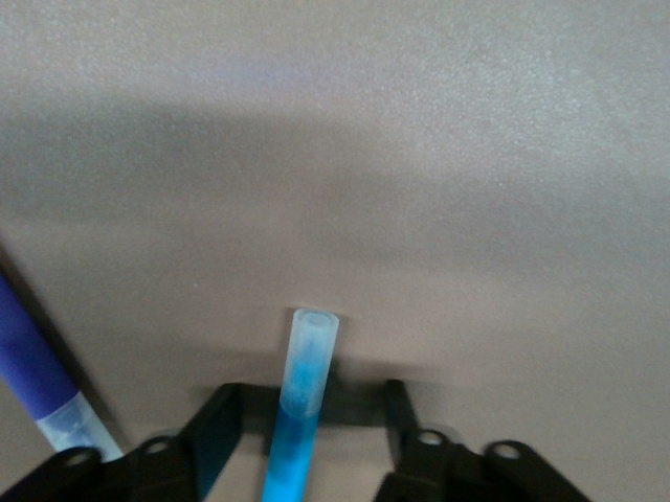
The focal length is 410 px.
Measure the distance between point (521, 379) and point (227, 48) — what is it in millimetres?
152

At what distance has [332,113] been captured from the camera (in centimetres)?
12.3

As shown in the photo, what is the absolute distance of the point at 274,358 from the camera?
147 mm

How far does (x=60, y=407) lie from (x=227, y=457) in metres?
0.06

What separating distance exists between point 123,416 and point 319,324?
86 mm

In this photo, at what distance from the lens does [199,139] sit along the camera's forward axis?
12.5 centimetres

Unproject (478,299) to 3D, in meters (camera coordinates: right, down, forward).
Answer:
(0.050, 0.017, 0.142)

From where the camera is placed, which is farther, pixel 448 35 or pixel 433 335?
pixel 433 335

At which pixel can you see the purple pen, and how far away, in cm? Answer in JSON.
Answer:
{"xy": [43, 371], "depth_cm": 13.6}

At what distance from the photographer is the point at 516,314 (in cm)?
14.4

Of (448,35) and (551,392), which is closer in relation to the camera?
(448,35)

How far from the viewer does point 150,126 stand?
0.12m

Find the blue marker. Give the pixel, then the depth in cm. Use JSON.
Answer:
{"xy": [298, 408], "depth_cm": 14.1}

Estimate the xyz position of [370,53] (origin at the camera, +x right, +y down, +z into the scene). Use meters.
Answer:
(0.010, -0.059, 0.119)

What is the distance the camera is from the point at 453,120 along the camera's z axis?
0.12m

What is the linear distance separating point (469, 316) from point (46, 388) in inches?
5.83

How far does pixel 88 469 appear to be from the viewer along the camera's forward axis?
0.328 ft

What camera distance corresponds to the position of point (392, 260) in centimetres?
13.7
